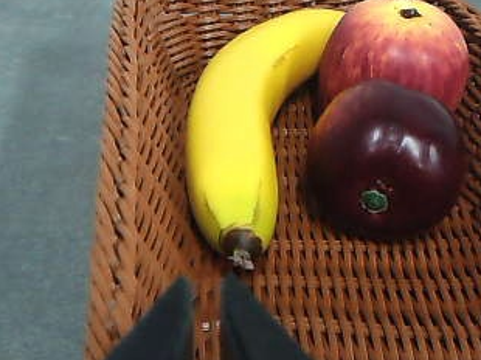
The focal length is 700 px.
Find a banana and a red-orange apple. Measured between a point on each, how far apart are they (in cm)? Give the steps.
Banana: at (235, 129), depth ≈ 29.3 cm
Red-orange apple: at (396, 45), depth ≈ 31.8 cm
Difference in the image plane ≈ 8.3 cm
Depth difference = 31.8 - 29.3 = 2.5 cm
Total distance = √(difference in the image plane² + depth difference²) = √(8.3² + 2.5²) = 8.7 cm
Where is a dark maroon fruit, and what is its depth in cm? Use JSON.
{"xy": [387, 155], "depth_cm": 27.2}
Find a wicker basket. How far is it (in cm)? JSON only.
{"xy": [149, 221], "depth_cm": 24.3}
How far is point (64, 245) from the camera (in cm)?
30.0
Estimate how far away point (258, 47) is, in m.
0.35
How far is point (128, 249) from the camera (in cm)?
20.8
